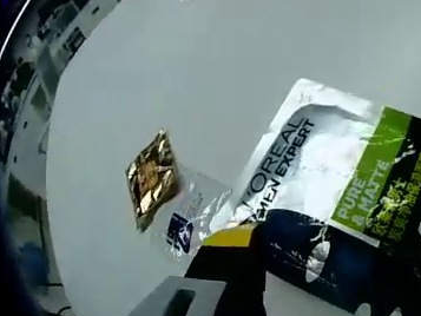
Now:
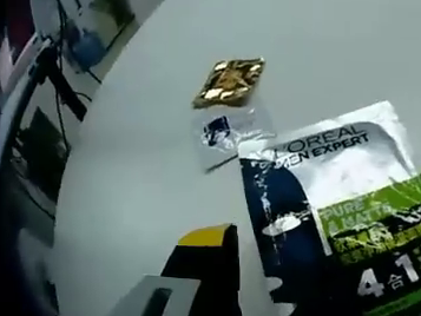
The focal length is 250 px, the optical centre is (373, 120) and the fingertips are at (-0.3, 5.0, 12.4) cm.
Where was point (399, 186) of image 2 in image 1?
[374, 139]
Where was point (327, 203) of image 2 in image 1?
[333, 205]
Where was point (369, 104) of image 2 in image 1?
[287, 94]
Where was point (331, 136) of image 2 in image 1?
[279, 146]
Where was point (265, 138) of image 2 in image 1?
[226, 200]
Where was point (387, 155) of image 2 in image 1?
[341, 122]
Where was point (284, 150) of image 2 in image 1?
[252, 195]
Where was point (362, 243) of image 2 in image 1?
[394, 209]
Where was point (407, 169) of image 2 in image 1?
[367, 121]
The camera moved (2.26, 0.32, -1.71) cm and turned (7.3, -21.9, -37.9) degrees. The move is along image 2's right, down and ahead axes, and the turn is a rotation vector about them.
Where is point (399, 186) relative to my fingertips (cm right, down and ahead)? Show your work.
Same point in image 1: (374, 139)
Lens distortion: small
With the camera's turn undone = (374, 139) rotated by (-7.3, 21.9, 37.9) degrees = (444, 201)
Disparity in x = 444 − 399 = 45 px
Pixels from centre = 444 − 373 = 71 px
Depth = (focal length × move right − pixels from centre × move ahead) / disparity = (250 × 2.26 − 71 × (-1.71)) / 45 = (565 − (-121.41)) / 45 = 686.41 / 45 = 15.3 cm
Right of the camera = (x − centre x) × depth / focal length = (399 − 373) × 15.3 / 250 = 1.6 cm
Down from the camera = (y − centre y) × depth / focal length = (186 − 120) × 15.3 / 250 = 4.0 cm
Offset = (right, down, depth) − fingertips = (1.6, 4.0, 15.3) − (-0.3, 5.0, 12.4) = (1.9, -1.0, 2.9) cm
Is that point where the fingertips would close? no
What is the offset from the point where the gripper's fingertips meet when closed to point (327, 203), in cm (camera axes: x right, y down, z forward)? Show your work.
Same point in image 1: (333, 205)
Lens distortion: small
With the camera's turn undone = (333, 205) rotated by (-7.3, 21.9, 37.9) degrees = (368, 224)
Disparity in x = 368 − 327 = 41 px
Pixels from centre = 368 − 373 = -5 px
Depth = (focal length × move right − pixels from centre × move ahead) / disparity = (250 × 2.26 − (-5) × (-1.71)) / 41 = (565 − 8.55) / 41 = 556.45 / 41 = 13.6 cm
Right of the camera ≈ -2.6 cm
Down from the camera ≈ 4.7 cm
Offset = (right, down, depth) − fingertips = (-2.6, 4.7, 13.6) − (-0.3, 5.0, 12.4) = (-2.3, -0.3, 1.2) cm
Is that point where the fingertips would close? maybe
